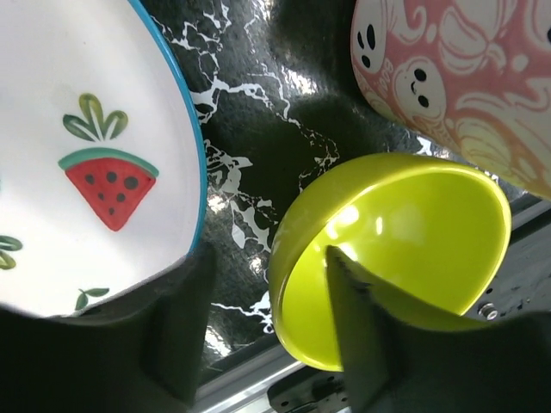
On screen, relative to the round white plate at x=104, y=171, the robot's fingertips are lower.
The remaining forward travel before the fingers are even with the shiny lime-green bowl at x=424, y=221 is 1.3 centimetres.
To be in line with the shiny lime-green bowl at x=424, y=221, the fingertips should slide 6.9 centimetres right.
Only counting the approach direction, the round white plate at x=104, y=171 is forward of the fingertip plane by 1.7 centimetres.
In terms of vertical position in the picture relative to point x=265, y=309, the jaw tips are further up.
